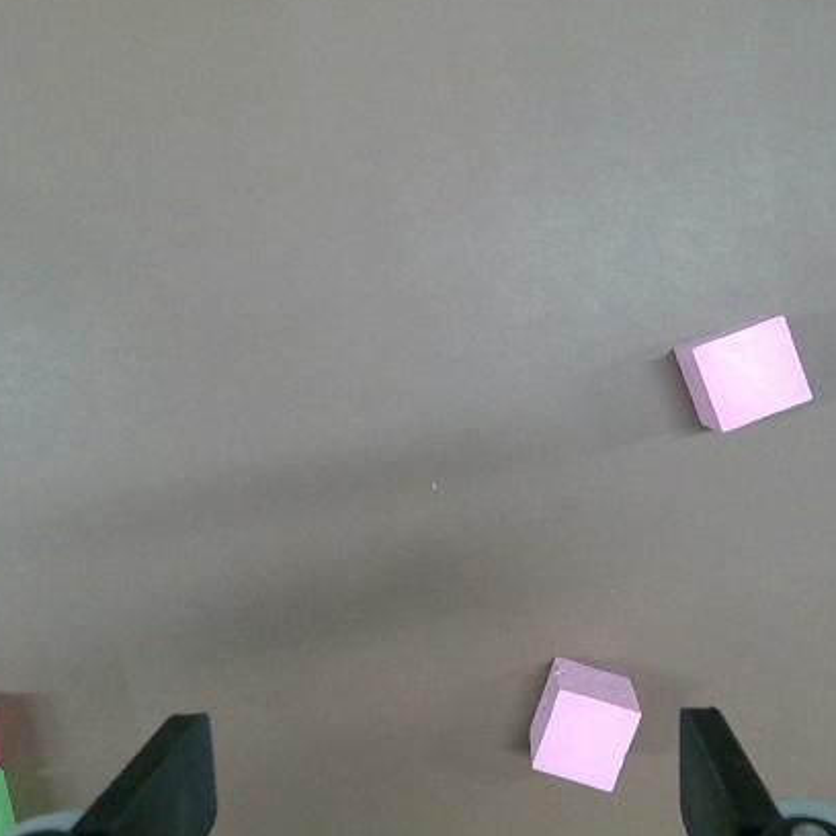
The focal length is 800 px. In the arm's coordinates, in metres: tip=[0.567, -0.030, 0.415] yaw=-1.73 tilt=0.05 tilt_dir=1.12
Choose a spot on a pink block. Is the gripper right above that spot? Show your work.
Pink block: at (744, 375)
Going straight down, the gripper lands at: (506, 454)
Gap right in the picture ≈ 0.157 m
Gap up in the picture ≈ 0.057 m
Picture right, in the arm's axes = (cos(yaw), sin(yaw)) = (cos(-1.73), sin(-1.73)) = (-0.159, -0.987)
Picture up, in the arm's axes = (-sin(yaw), cos(yaw)) = (0.987, -0.159)
Move = gap right · picture right + gap up · picture up = 0.157 · (-0.159, -0.987) + 0.057 · (0.987, -0.159) = (0.031, -0.164) m
New position = tip + move = (0.567, -0.030) + (0.031, -0.164) = (0.598, -0.194) m
Distance to move = √(0.031² + (-0.164)²) = 0.167 m
Lined up (within 0.02 m)? 0.167 ≥ 0.02, so no
